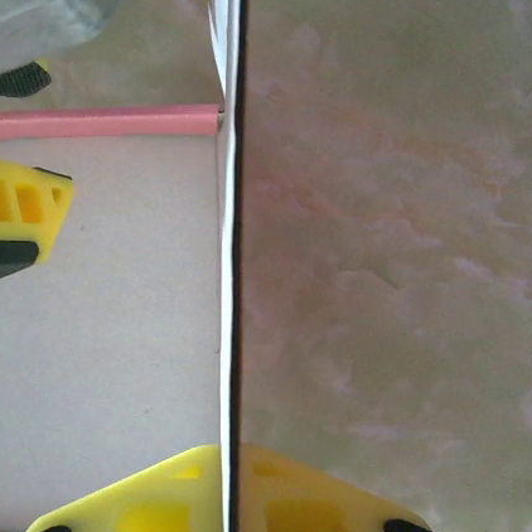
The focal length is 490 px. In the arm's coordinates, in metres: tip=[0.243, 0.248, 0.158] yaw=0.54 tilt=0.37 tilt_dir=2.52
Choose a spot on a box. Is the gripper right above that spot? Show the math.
Box: at (88, 377)
Where the gripper would land: (270, 324)
Error right in the picture ~ -0.087 m
Error up in the picture ~ -0.025 m
Picture right, in the arm's axes = (cos(yaw), sin(yaw)) = (cos(0.54), sin(0.54)) = (0.858, 0.514)
Picture up, in the arm's axes = (-sin(yaw), cos(yaw)) = (-0.514, 0.858)
Move = error right * picture right + error up * picture up = -0.087 * (0.858, 0.514) + (-0.025) * (-0.514, 0.858) = (-0.062, -0.066) m
New position = tip + move = (0.243, 0.248) + (-0.062, -0.066) = (0.181, 0.182) m
Length of the move = sqrt((-0.062)**2 + (-0.066)**2) = 0.091 m
Lined up (within 0.02 m)? 0.091 >= 0.02, so no
